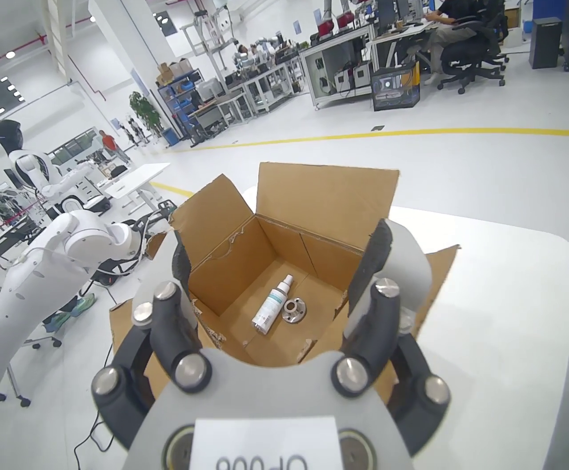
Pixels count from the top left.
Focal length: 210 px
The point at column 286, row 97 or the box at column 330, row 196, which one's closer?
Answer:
box at column 330, row 196
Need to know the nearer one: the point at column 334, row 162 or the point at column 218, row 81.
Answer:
point at column 334, row 162
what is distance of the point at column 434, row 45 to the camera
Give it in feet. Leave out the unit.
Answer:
7.6
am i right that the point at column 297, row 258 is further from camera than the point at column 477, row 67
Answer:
no
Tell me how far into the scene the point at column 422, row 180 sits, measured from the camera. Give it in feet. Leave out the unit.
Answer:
4.8
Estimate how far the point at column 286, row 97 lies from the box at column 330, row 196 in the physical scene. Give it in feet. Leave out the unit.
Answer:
18.5
